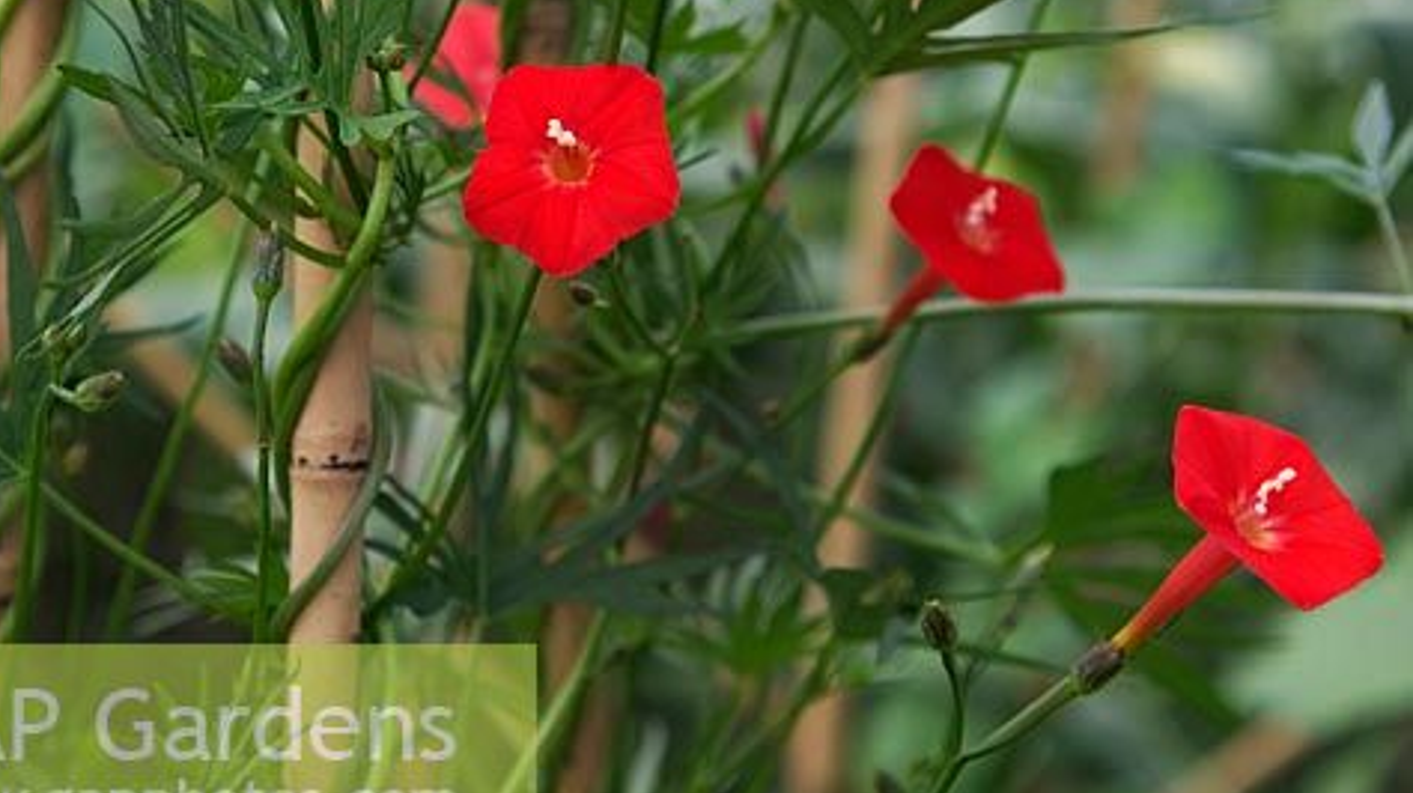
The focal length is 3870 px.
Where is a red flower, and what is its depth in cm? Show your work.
Pixel: (1256, 520)
Opposite edges: (1181, 508), (1372, 529)
Size in pixels = √((1372 - 1181)² + (529 - 508)²) = 192 px
Physical size ≈ 3.2 cm
Distance from the camera = focal length · physical size / size in pixels = 3870 · 3.2 / 192 = 64.5 cm
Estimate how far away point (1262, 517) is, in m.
0.652
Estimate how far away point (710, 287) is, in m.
0.719
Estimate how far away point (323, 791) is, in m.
0.671
